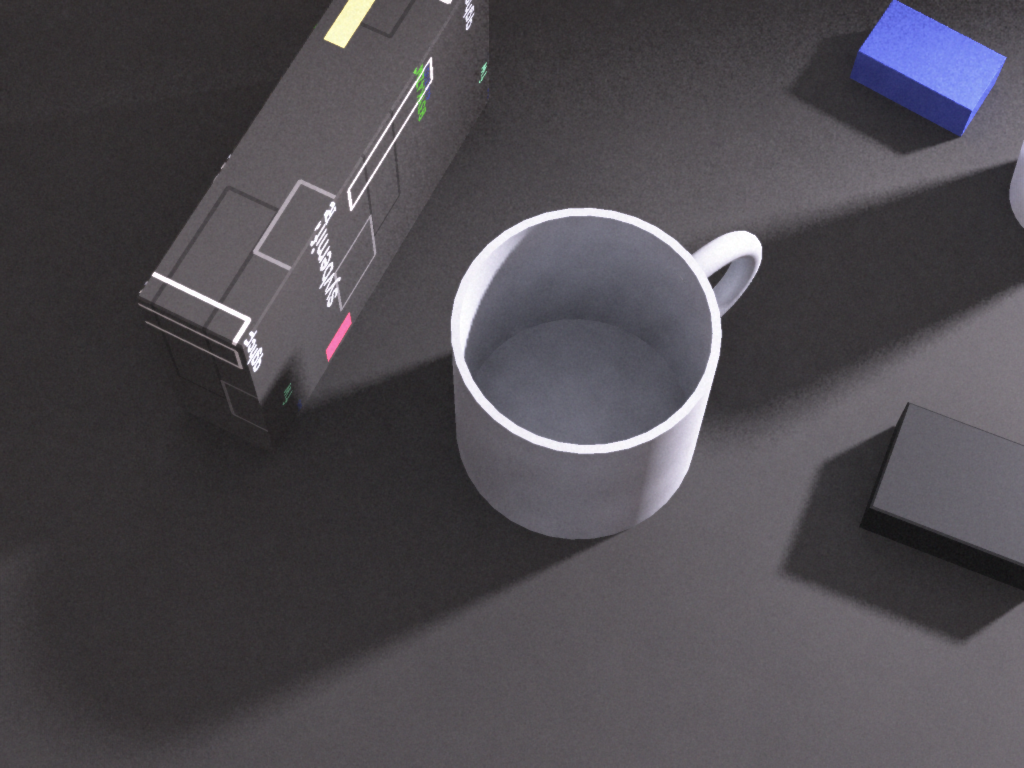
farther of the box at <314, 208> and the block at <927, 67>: The block.
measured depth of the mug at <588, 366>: 72.9cm.
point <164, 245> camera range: 75.3cm.
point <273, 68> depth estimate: 78.6cm.
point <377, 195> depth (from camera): 69.3cm.
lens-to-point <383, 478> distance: 71.4cm.
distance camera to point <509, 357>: 73.0cm.
